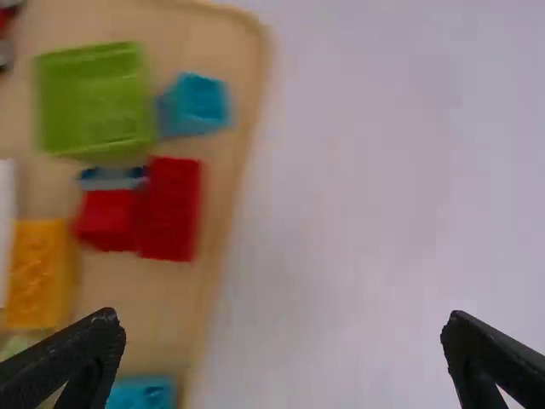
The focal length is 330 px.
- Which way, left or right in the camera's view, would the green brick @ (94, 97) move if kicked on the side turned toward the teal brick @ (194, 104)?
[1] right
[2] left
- [2]
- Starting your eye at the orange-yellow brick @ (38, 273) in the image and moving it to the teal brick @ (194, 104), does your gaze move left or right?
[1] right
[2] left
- [1]
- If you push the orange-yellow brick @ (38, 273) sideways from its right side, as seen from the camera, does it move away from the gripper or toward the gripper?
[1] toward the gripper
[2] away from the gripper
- [2]
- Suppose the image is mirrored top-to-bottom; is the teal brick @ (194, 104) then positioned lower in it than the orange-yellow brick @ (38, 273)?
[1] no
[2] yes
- [2]
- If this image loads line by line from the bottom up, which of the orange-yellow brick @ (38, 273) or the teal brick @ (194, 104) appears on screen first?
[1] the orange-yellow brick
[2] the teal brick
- [1]
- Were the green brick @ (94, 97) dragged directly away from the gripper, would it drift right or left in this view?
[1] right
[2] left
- [2]
